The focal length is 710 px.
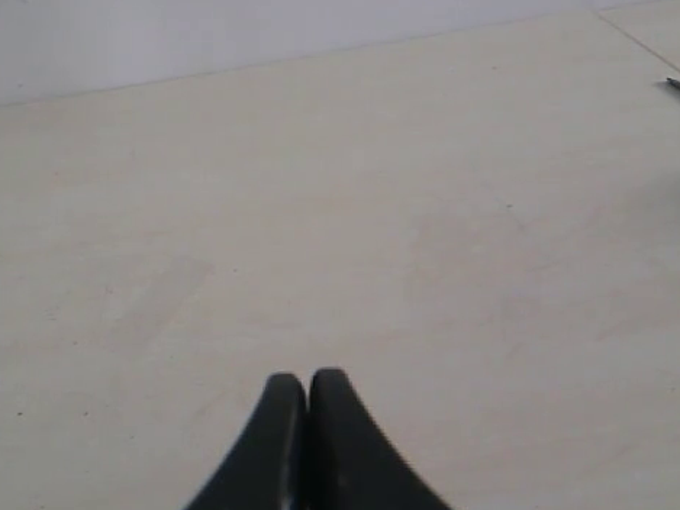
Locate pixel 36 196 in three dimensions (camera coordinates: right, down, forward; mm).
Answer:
(-222, -43, 515)

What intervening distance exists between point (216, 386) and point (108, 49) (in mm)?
413

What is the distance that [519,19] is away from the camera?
2.321 ft

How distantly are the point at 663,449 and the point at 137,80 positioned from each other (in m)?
0.540

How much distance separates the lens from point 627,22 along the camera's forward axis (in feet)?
2.288

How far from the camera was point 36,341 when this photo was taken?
384 millimetres

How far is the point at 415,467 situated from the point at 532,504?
0.047 metres

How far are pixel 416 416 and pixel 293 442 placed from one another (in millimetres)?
239

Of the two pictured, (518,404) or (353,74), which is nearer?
(518,404)

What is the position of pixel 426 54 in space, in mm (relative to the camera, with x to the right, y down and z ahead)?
(82, -189, 674)

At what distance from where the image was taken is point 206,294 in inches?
15.98

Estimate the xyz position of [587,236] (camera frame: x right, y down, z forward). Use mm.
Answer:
(143, -11, 424)

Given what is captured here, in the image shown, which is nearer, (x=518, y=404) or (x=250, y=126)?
(x=518, y=404)

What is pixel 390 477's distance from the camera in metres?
0.085

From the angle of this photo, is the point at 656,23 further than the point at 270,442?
Yes

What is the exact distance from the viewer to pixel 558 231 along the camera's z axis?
430 mm

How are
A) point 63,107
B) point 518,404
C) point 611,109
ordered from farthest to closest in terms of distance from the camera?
point 63,107, point 611,109, point 518,404

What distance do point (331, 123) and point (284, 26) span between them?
14.4cm

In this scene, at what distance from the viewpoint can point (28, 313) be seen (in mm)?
404

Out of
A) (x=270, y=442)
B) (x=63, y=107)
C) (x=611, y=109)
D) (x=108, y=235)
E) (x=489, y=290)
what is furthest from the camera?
(x=63, y=107)

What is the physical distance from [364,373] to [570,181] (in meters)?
0.214

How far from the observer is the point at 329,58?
688 mm

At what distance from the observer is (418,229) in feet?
1.454
